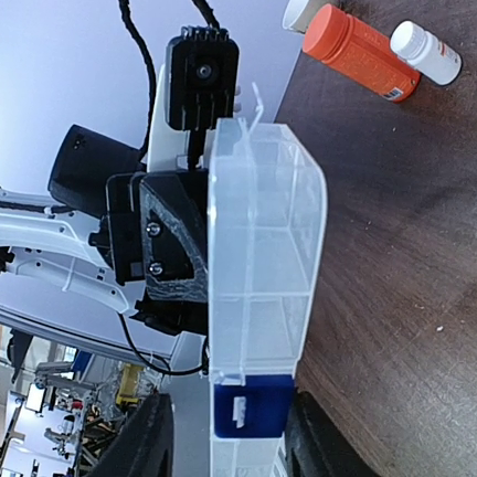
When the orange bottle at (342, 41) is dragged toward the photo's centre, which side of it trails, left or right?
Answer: Right.
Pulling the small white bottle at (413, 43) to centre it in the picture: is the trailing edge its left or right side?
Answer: Right.
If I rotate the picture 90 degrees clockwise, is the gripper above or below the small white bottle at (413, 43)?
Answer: Above.
